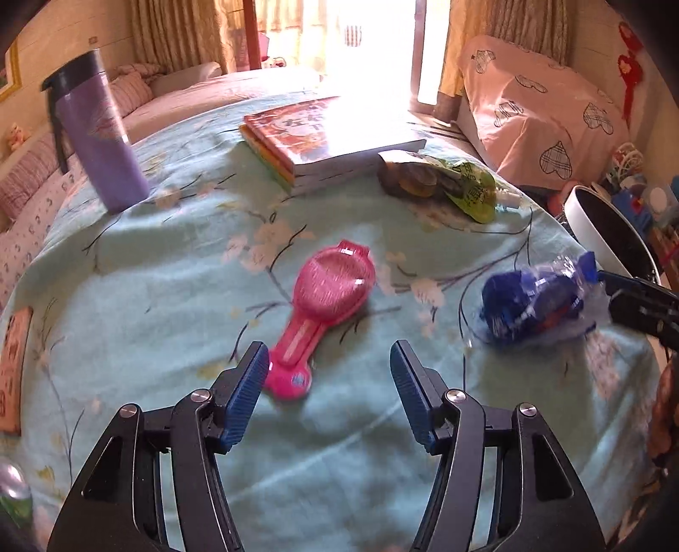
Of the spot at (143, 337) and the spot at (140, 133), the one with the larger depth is the spot at (140, 133).
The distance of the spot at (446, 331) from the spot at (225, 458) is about 5.7 inches.
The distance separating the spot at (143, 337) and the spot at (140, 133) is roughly 57.1 inches.
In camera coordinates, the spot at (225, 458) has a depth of 4.1 inches.
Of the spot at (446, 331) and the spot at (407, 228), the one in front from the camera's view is the spot at (446, 331).
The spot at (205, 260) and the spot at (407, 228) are 6.2 inches apart.
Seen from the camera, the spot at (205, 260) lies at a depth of 7.2 inches.
